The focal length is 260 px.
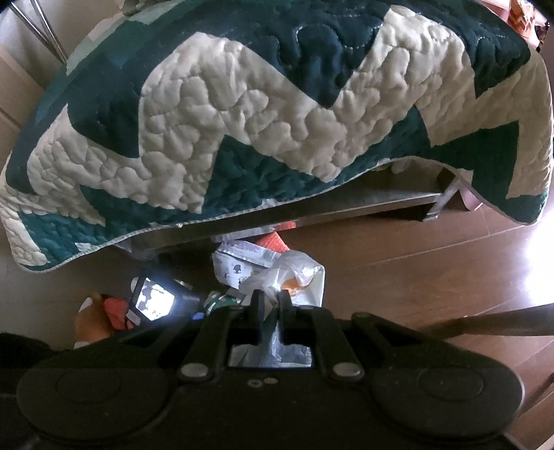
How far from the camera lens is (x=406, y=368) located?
0.053m

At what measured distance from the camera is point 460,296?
0.369 m

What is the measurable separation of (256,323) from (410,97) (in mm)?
176

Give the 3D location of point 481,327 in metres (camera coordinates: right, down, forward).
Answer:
(0.321, 0.143, 0.280)

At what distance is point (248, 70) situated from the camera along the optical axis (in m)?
0.128

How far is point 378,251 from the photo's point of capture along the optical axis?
43.1 cm

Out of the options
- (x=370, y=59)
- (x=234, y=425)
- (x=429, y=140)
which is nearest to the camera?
(x=234, y=425)

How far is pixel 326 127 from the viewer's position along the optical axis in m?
0.172

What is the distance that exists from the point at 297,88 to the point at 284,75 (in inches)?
0.48

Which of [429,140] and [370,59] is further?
[429,140]

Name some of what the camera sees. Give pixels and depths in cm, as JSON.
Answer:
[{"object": "white plastic bag", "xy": [294, 277], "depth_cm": 15.9}]

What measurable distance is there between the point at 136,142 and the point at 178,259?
0.377m

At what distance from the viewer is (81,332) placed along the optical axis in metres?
0.445

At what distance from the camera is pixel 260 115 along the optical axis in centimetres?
15.7

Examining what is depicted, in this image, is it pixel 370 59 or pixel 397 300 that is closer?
pixel 370 59

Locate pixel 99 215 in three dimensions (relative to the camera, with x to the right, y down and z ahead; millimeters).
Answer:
(-208, -23, 257)

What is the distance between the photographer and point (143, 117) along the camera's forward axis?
0.145m

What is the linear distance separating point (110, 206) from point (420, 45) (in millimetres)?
299
